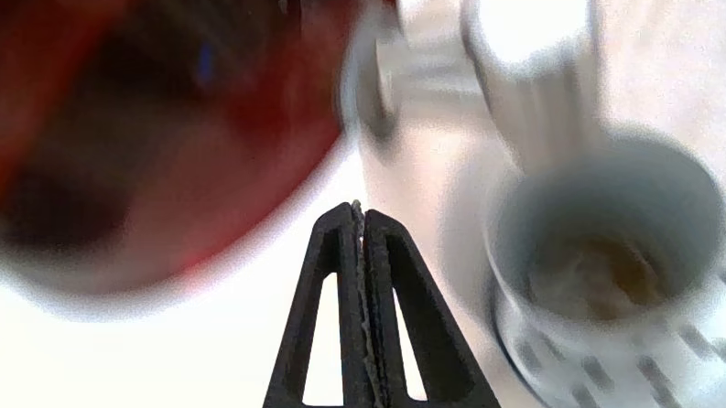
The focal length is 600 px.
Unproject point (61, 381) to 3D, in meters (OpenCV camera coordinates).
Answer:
(-0.254, 0.148, 0.468)

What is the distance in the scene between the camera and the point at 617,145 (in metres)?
0.225

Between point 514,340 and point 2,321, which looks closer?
point 514,340

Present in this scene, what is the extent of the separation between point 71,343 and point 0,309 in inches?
4.31

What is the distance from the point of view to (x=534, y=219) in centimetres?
25.2

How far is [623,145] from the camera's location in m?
0.224

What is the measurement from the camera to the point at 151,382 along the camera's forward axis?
1.427 feet

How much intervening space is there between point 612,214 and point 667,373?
0.079m

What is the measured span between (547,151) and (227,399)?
1.070ft

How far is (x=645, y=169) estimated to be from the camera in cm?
23.2

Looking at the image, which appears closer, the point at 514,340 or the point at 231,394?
the point at 514,340

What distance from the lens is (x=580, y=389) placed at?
29.0cm

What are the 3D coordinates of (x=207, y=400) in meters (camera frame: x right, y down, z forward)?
(-0.113, 0.141, 0.412)

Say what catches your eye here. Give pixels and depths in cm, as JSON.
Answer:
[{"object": "cup", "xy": [675, 187], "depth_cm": 22.8}, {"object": "tap", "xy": [531, 50], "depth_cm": 11.8}]

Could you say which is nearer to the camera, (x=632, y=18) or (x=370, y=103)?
(x=370, y=103)

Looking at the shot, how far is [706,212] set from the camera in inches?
8.42

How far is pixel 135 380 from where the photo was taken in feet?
1.451

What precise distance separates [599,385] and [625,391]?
1.1cm
